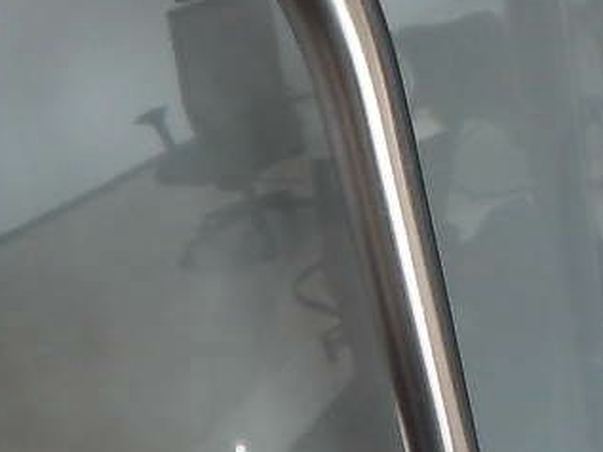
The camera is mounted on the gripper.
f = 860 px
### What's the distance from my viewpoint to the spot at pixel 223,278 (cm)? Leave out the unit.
37.9

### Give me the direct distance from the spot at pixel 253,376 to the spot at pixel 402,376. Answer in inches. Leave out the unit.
5.6

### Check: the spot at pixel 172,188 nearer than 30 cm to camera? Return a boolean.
false

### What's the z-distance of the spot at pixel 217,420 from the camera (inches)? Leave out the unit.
16.9

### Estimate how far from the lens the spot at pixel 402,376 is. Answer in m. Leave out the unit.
0.268

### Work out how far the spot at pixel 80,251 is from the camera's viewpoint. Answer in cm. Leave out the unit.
42.2

